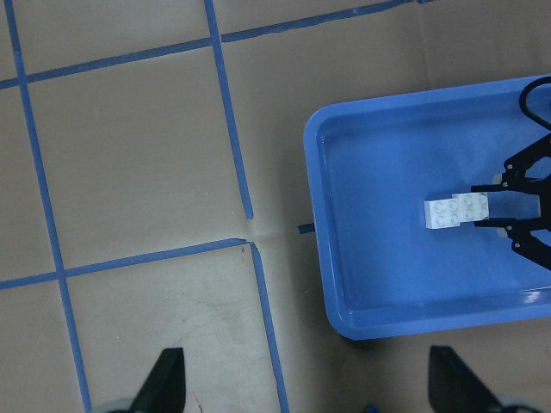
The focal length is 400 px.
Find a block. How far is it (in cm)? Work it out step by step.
Position in the image: (441, 211)
Endpoints: (425, 215), (458, 212)
Size in pixels = sqrt((458 - 425)^2 + (215 - 212)^2) = 33 px
True size: about 3.6 cm
Depth = focal length * true size / size in pixels = 400 * 3.6 / 33 = 43.6 cm
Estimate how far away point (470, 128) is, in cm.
46.6
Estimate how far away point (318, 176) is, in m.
0.443
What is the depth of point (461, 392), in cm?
11.9
